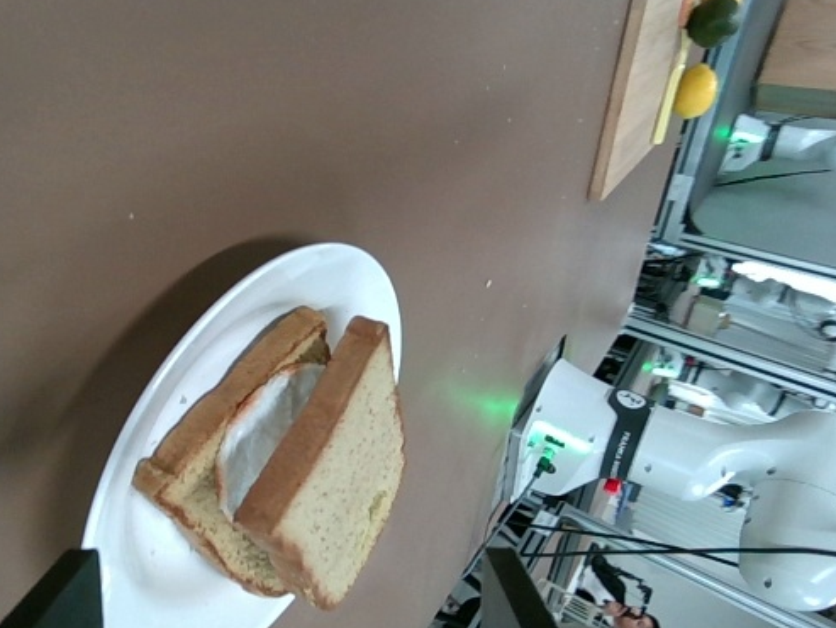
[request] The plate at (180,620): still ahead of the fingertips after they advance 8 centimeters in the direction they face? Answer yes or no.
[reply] yes
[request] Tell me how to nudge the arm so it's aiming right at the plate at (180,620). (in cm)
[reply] left 6.5 centimeters, down 10.0 centimeters
